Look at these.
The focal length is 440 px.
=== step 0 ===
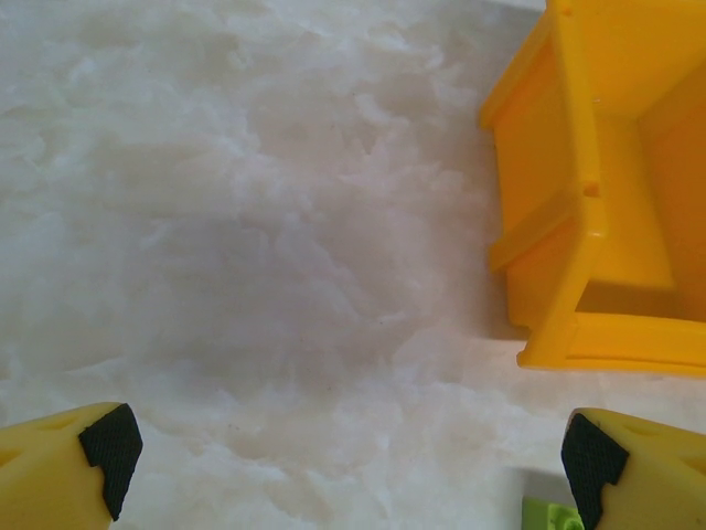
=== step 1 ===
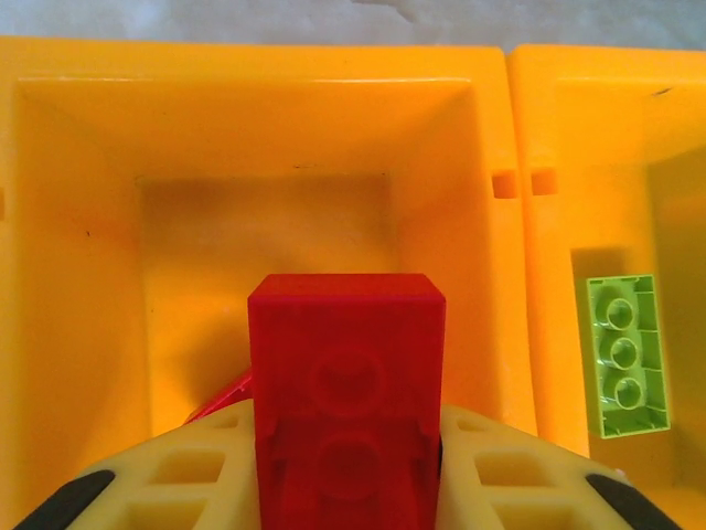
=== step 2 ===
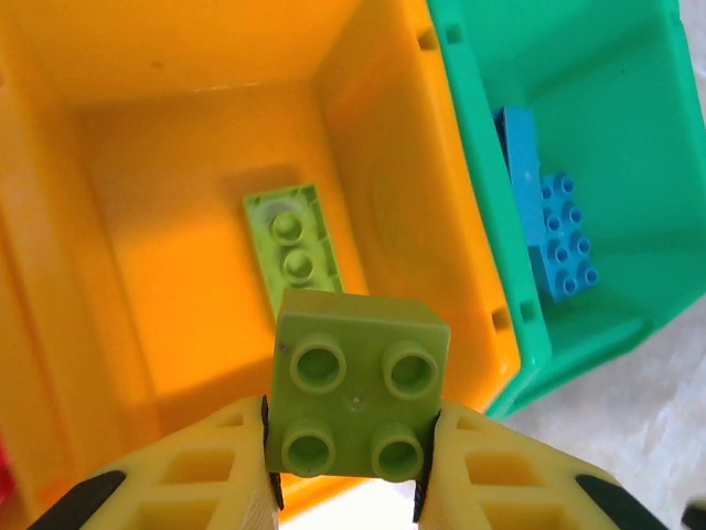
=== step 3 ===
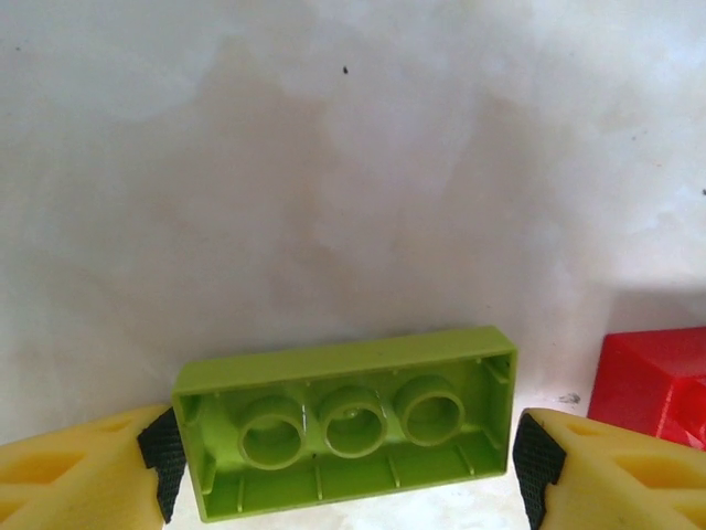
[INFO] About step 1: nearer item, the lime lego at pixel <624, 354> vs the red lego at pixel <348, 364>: The red lego
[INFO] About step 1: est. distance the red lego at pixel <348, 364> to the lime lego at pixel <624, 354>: 0.16 meters
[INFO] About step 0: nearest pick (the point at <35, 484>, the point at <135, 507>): The point at <35, 484>
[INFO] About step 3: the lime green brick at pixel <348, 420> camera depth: 0.09 meters
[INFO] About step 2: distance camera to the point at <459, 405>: 0.09 meters
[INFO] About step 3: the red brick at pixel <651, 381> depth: 0.09 meters
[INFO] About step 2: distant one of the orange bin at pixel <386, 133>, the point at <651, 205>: The point at <651, 205>
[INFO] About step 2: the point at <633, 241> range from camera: 0.20 meters
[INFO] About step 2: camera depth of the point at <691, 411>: 0.28 meters
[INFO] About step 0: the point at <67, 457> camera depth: 0.07 meters
